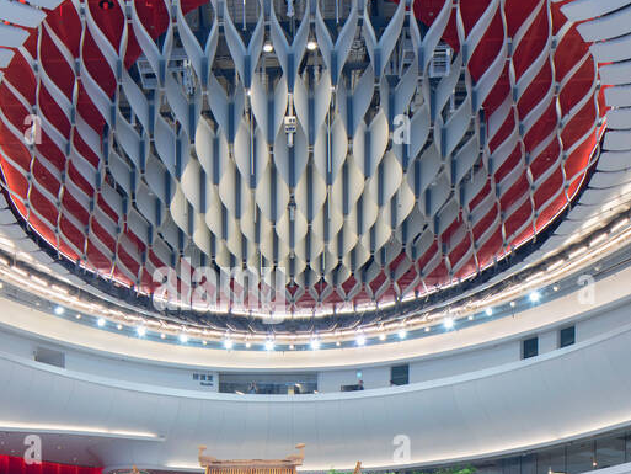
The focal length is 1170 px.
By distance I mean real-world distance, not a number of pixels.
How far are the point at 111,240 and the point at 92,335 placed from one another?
379 inches

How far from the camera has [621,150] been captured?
975 inches

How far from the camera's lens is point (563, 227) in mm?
30943

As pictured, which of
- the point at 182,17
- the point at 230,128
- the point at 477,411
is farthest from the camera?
the point at 477,411

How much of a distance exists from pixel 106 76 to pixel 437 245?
1335cm

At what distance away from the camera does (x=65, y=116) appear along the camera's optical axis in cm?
2449

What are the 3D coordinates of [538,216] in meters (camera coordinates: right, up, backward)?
(5.69, 0.49, -30.98)

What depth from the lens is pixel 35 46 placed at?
21467 millimetres

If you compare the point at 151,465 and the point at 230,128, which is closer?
the point at 230,128

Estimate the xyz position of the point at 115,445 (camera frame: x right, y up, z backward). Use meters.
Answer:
(-7.16, -7.41, -41.03)

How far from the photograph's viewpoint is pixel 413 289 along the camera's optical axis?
128ft

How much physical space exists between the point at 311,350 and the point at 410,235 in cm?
1272

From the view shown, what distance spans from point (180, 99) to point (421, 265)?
1310 cm

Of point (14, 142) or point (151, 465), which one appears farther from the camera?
point (151, 465)

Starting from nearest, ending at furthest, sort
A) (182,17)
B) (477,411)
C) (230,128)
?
(182,17) → (230,128) → (477,411)

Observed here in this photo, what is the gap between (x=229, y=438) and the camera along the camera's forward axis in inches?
1659

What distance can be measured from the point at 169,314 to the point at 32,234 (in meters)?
11.1

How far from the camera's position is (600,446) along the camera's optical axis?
3595 centimetres

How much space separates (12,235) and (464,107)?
12.3 meters

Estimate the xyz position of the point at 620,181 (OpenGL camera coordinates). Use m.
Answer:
(6.76, 1.18, -27.06)

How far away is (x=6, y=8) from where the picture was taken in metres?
18.5

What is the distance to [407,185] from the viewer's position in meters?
29.5

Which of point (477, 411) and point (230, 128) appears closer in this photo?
point (230, 128)
